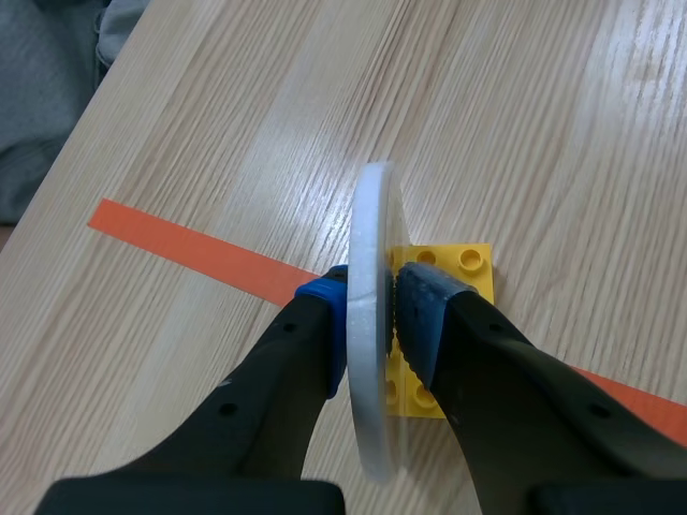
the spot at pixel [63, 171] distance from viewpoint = 28.4 centimetres
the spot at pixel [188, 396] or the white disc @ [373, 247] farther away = The spot at pixel [188, 396]
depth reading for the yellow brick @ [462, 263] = 15.3 centimetres
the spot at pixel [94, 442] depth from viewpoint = 20.6 centimetres
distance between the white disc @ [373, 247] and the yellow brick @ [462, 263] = 6.7 centimetres
